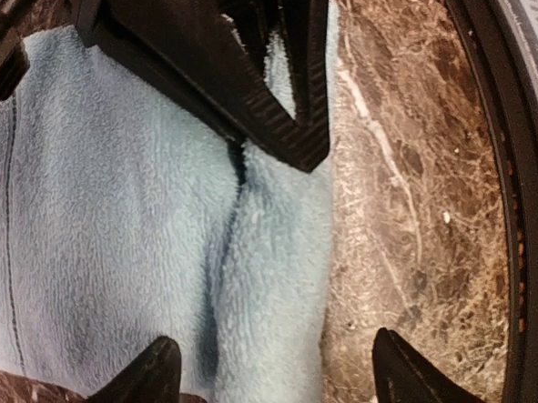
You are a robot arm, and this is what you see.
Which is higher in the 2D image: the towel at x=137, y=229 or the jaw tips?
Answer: The towel at x=137, y=229.
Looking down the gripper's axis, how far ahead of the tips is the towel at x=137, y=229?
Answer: 23mm.
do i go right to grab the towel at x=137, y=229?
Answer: No.
